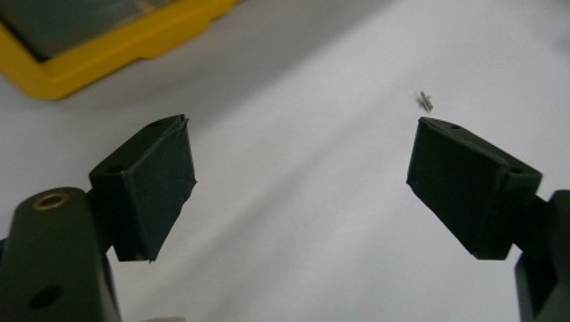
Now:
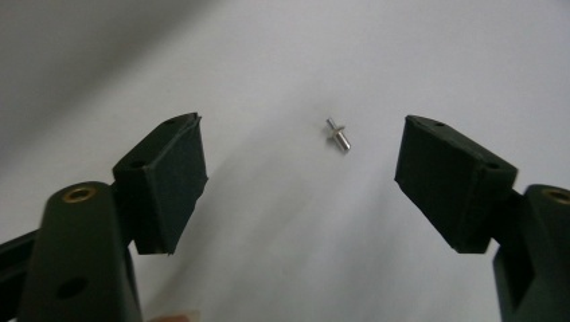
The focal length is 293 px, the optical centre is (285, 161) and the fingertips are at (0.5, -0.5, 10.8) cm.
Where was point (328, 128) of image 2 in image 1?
[421, 96]
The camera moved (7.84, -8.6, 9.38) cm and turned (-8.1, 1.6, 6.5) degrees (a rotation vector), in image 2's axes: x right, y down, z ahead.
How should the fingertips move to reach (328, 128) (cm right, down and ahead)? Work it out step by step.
Same point in image 1: (421, 96)
Lens distortion: small
Without the rotation = (421, 96) rotated by (8.1, -1.6, -6.5) degrees = (406, 37)
Disparity in y = 37 - 128 = -91 px
Pixels from centre = 37 - 161 = -124 px
Depth = (focal length * move down - pixels from centre * move ahead) / disparity = (293 * (-8.6) - (-124) * 9.38) / (-91) = (-2519.8 - (-1163.12)) / (-91) = -1356.68 / (-91) = 14.9 cm
Right of the camera = (x - centre x) * depth / focal length = (328 - 285) * 14.9 / 293 = 2.2 cm
Down from the camera = (y - centre y) * depth / focal length = (128 - 161) * 14.9 / 293 = -1.7 cm
From the fingertips = (right, down, depth) - fingertips = (2.2, -1.7, 14.9) - (0.5, -0.5, 10.8) = (1.7, -1.2, 4.1) cm
Would closing now pinch that exact spot? no
